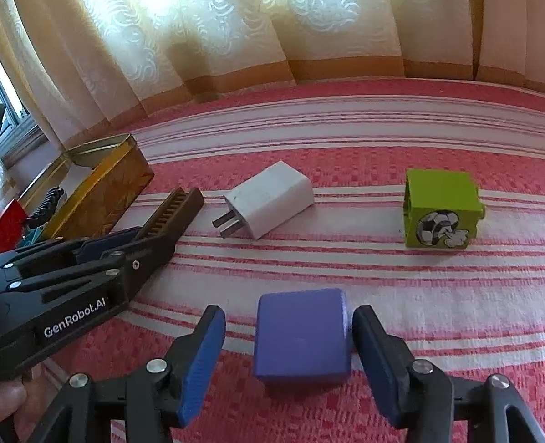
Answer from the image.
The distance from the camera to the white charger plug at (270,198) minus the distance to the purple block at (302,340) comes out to 6.3 centimetres.
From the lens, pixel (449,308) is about 11.0 centimetres away.
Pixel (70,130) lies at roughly 46.6 centimetres from the camera.
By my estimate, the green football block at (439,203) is 11.8 centimetres from the camera.
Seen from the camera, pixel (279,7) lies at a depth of 28.1 centimetres.
